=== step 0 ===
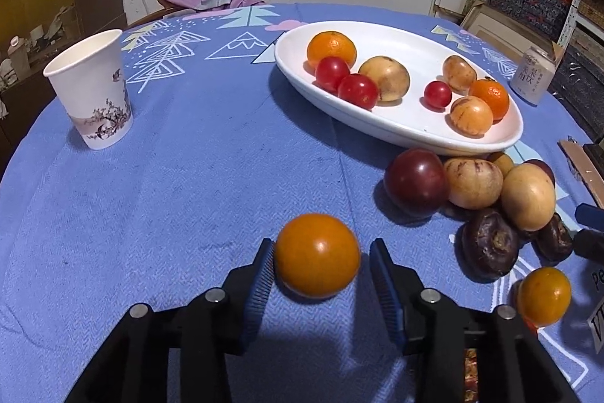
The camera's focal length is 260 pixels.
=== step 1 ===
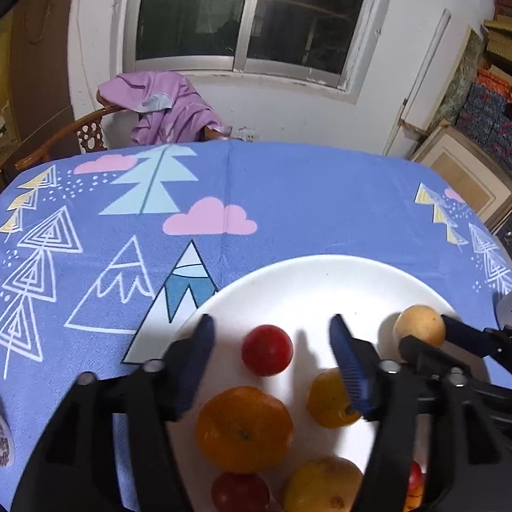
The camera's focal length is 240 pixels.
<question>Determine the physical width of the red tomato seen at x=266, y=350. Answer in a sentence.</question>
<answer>The red tomato seen at x=266, y=350 has a width of 1.1in.</answer>
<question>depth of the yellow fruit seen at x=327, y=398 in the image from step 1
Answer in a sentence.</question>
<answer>The distance between the camera and the yellow fruit seen at x=327, y=398 in the image from step 1 comes out to 4.2in.</answer>
